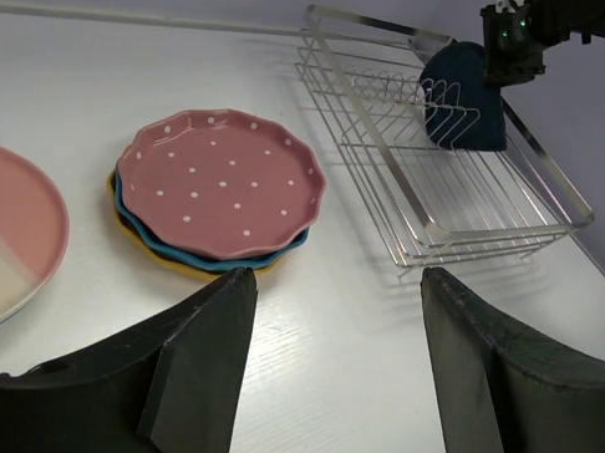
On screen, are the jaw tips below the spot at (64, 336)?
No.

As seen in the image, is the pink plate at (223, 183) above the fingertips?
Yes.

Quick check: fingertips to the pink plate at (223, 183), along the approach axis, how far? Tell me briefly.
9.9 in more.

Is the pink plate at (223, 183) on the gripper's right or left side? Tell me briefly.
Left, I think.

